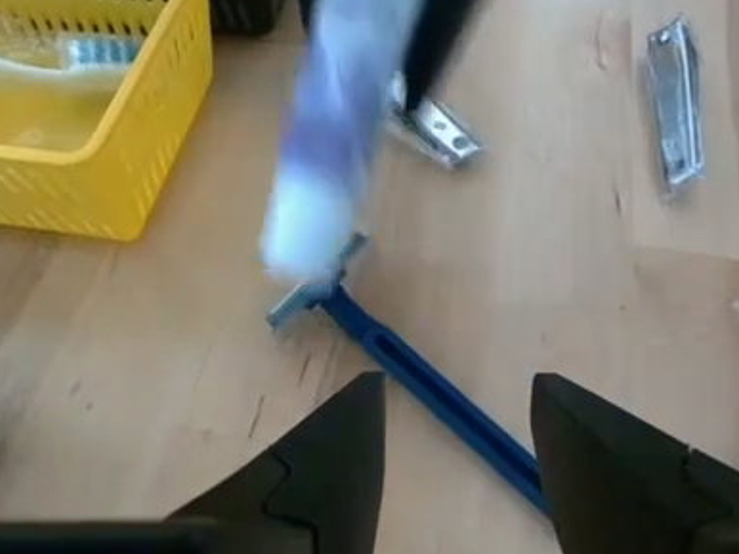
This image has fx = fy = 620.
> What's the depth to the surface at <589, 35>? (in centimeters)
27.2 cm
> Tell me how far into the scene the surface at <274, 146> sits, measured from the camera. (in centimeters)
24.5 cm
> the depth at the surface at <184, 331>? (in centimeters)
20.2 cm
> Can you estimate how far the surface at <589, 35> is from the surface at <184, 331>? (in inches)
8.4 in
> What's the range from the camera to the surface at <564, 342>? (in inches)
7.6 in
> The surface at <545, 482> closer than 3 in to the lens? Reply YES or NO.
NO
